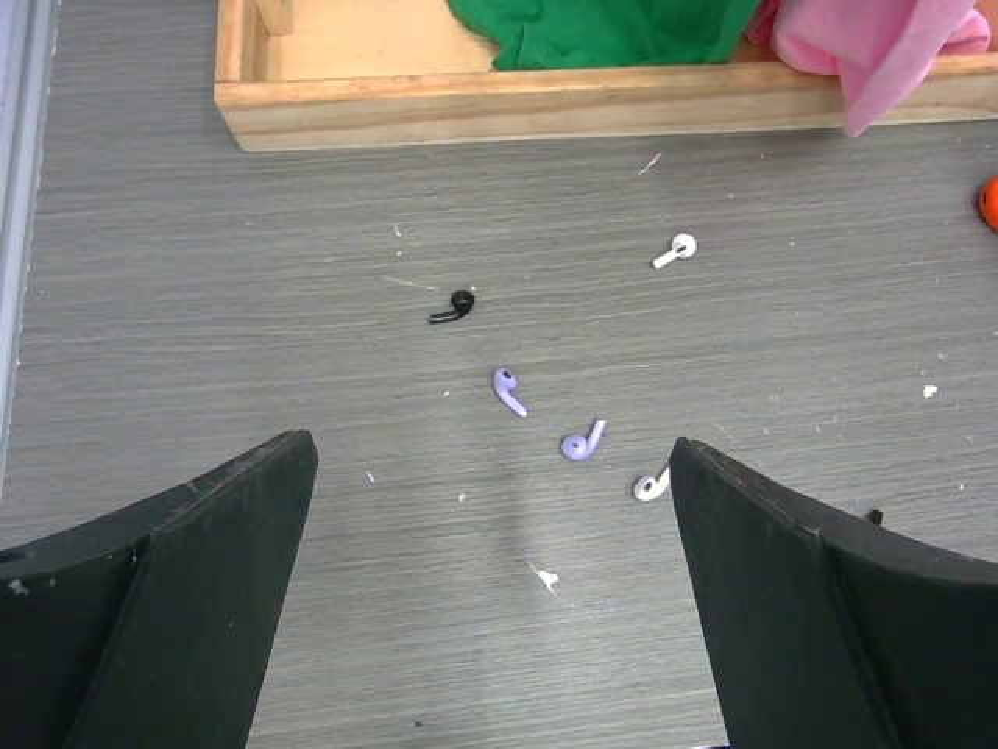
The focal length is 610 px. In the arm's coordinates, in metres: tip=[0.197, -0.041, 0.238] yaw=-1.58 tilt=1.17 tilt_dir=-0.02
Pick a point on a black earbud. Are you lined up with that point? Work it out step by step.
Black earbud: pixel (462, 300)
Going straight down, the gripper lands at: (480, 513)
Offset right in the picture ≈ -0.014 m
Offset up in the picture ≈ 0.134 m
Picture right, in the arm's axes = (cos(yaw), sin(yaw)) = (cos(-1.58), sin(-1.58)) = (-0.009, -1.000)
Picture up, in the arm's axes = (-sin(yaw), cos(yaw)) = (1.000, -0.009)
Move = offset right * picture right + offset up * picture up = -0.014 * (-0.009, -1.000) + 0.134 * (1.000, -0.009) = (0.134, 0.013) m
New position = tip + move = (0.197, -0.041) + (0.134, 0.013) = (0.331, -0.028) m
Length of the move = sqrt(0.134^2 + 0.013^2) = 0.135 m
Lined up (within 0.02 m)? 0.135 >= 0.02, so no
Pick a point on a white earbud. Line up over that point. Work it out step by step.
White earbud: pixel (683, 242)
Going straight down, the gripper lands at: (480, 513)
Offset right in the picture ≈ 0.133 m
Offset up in the picture ≈ 0.178 m
Picture right, in the arm's axes = (cos(yaw), sin(yaw)) = (cos(-1.58), sin(-1.58)) = (-0.009, -1.000)
Picture up, in the arm's axes = (-sin(yaw), cos(yaw)) = (1.000, -0.009)
Move = offset right * picture right + offset up * picture up = 0.133 * (-0.009, -1.000) + 0.178 * (1.000, -0.009) = (0.177, -0.135) m
New position = tip + move = (0.197, -0.041) + (0.177, -0.135) = (0.374, -0.176) m
Length of the move = sqrt(0.177^2 + (-0.135)^2) = 0.223 m
Lined up before the move (within 0.02 m)? 0.223 >= 0.02, so no
